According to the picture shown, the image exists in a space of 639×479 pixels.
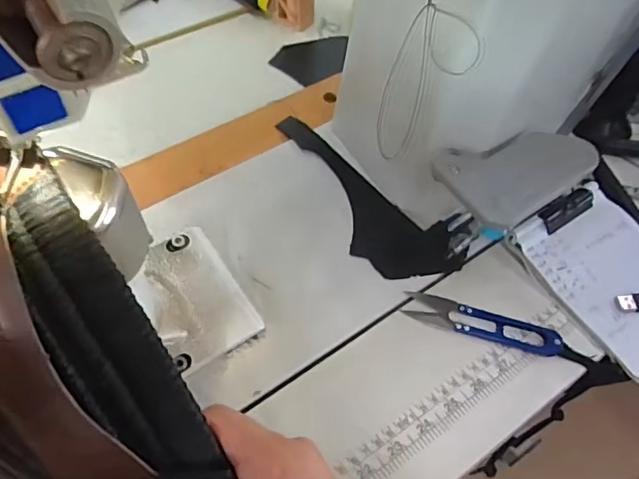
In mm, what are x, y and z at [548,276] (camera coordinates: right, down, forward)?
(185, 30, 427)

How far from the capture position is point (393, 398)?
14.85 inches

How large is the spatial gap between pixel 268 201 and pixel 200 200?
0.056 m

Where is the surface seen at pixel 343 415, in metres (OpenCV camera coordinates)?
(0.017, 0.121, 0.368)

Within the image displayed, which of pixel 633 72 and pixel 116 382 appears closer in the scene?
pixel 116 382

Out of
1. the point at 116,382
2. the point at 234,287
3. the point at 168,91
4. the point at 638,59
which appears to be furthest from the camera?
the point at 168,91

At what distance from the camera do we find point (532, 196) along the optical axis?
35.5 centimetres

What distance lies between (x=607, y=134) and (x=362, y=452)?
0.399 m

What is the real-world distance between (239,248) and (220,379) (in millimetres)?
104

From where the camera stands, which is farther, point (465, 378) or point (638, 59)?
point (638, 59)

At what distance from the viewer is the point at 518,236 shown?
432 millimetres

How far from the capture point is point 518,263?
432 millimetres

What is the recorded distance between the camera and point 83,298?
21.2 cm

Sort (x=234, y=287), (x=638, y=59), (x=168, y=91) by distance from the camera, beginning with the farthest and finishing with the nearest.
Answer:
(x=168, y=91)
(x=638, y=59)
(x=234, y=287)

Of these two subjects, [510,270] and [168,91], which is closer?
[510,270]

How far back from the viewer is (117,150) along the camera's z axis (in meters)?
0.501

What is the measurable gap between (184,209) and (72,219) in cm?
21.8

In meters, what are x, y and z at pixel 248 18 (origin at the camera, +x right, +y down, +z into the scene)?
(-0.085, -0.265, 0.640)

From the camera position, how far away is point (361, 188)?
0.465 meters

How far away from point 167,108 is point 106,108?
5.8cm

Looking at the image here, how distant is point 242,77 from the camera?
576mm

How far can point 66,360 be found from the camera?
0.684 feet

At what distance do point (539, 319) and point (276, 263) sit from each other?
0.211 metres
